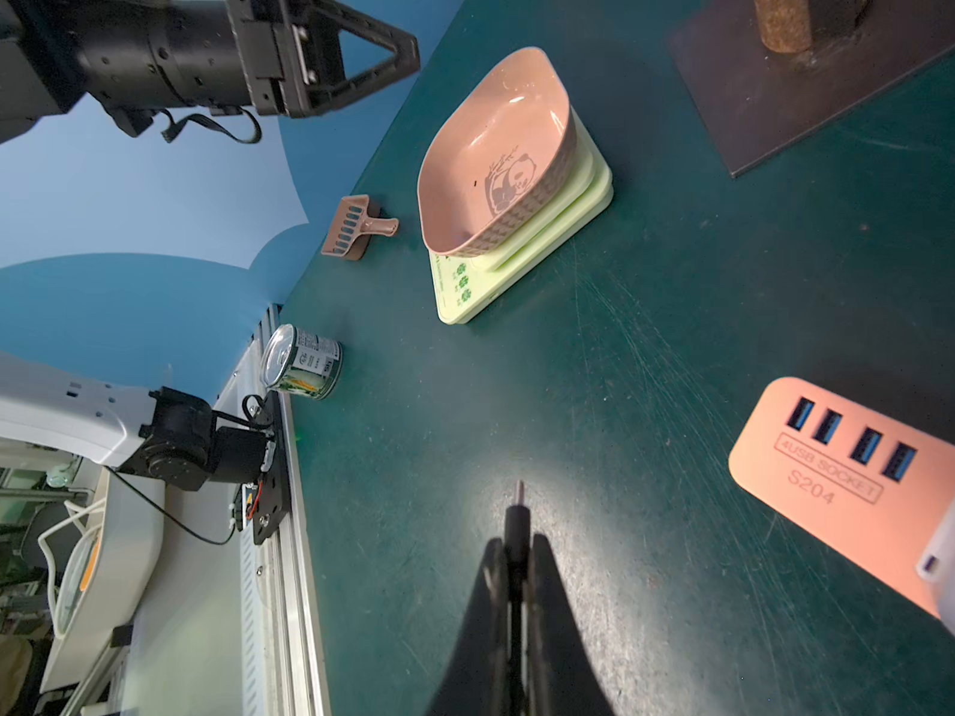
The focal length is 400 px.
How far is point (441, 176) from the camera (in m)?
0.373
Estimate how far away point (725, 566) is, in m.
0.191
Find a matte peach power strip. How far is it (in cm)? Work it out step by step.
Position in the image: (862, 478)
Edges: (829, 545), (887, 417)
Span in pixels = √((887 − 829)² + (545 − 417)²) = 141 px
Real span ≈ 4.9 cm
Distance from the camera = focal length × real span / span in pixels = 400 × 4.9 / 141 = 13.9 cm
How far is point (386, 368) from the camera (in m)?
0.437
